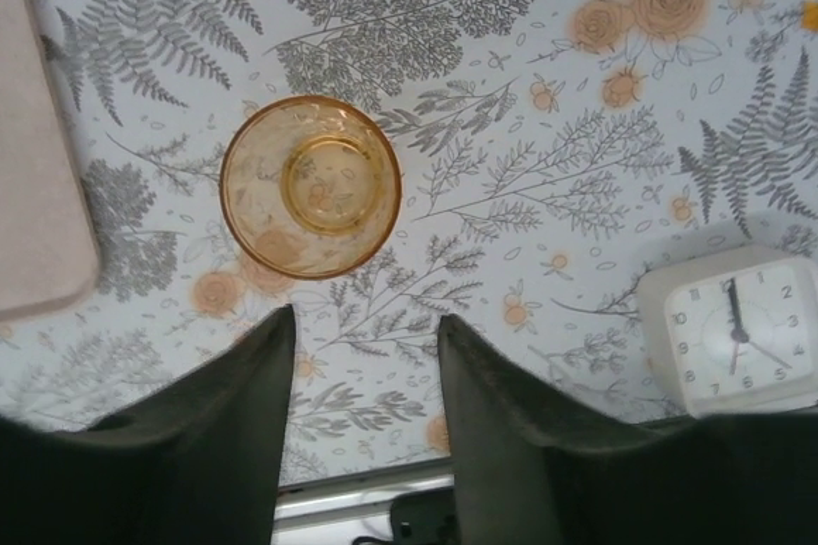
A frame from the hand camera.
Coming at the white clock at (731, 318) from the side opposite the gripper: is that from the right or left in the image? right
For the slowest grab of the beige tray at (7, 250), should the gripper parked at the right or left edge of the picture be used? right
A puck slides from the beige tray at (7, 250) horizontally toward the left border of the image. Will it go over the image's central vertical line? no
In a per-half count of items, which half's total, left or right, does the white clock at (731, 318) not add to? left
